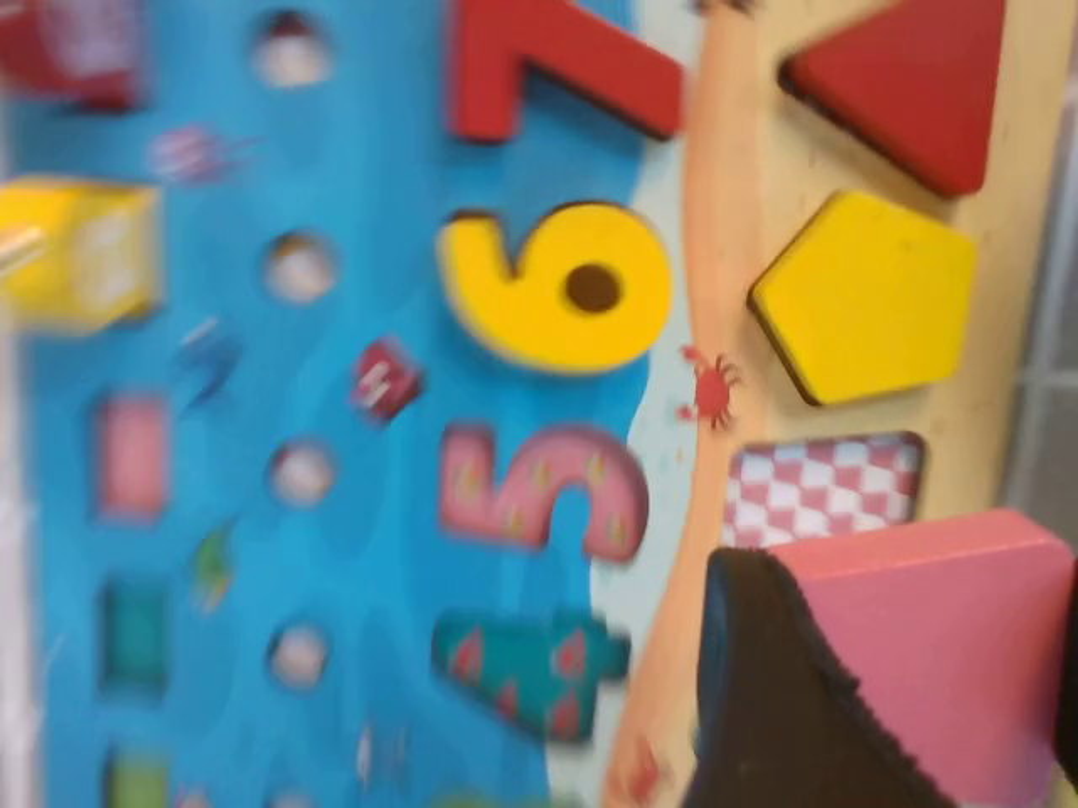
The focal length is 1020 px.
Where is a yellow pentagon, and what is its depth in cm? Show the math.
Pixel: (869, 295)
Opposite edges: (821, 405), (904, 208)
Apparent size = √((904 - 821)² + (405 - 208)²) = 214 px
True size ≈ 3.5 cm
Distance from the camera = focal length · true size / apparent size = 1020 · 3.5 / 214 = 16.7 cm
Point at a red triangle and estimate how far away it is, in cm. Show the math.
Pixel: (901, 83)
Opposite edges: (780, 77), (994, 100)
Apparent size = √((994 - 780)² + (100 - 77)²) = 215 px
True size ≈ 3.3 cm
Distance from the camera = focal length · true size / apparent size = 1020 · 3.3 / 215 = 15.7 cm
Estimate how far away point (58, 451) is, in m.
0.19
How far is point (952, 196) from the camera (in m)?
0.17
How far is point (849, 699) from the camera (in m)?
0.08
